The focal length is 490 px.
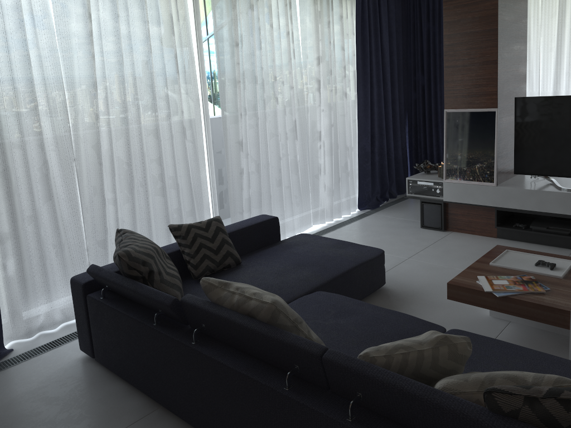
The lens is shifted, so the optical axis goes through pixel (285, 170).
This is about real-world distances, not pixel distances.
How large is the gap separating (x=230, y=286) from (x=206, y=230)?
4.05ft

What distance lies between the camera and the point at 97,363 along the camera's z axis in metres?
2.87

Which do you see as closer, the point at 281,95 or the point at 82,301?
the point at 82,301

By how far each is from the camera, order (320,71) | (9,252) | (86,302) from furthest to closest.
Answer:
(320,71) → (9,252) → (86,302)

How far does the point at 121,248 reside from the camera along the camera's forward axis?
2.68 meters

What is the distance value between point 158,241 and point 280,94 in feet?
5.98

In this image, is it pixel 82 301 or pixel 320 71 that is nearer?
pixel 82 301

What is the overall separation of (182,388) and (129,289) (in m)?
0.55

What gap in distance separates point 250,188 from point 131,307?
2.09 metres

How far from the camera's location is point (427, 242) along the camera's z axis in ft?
15.1

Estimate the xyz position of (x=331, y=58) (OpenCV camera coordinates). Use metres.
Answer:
(0.49, -1.19, 5.23)

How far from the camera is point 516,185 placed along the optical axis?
14.6ft

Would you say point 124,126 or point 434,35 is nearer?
point 124,126

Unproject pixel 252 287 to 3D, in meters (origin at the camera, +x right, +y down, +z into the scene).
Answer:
(-0.14, 0.51, 2.11)

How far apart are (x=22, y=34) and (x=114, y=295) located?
5.57 ft

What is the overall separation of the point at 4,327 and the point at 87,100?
1.57 m

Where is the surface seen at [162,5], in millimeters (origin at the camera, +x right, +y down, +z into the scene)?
(-949, -1273, 3803)

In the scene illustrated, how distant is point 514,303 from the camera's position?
2597mm

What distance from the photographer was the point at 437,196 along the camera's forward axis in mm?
4954

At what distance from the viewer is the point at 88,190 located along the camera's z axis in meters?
3.49

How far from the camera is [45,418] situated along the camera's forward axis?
2.40 m

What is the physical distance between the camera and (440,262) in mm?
4074

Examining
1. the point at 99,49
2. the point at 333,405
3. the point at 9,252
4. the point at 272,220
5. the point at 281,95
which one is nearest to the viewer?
the point at 333,405
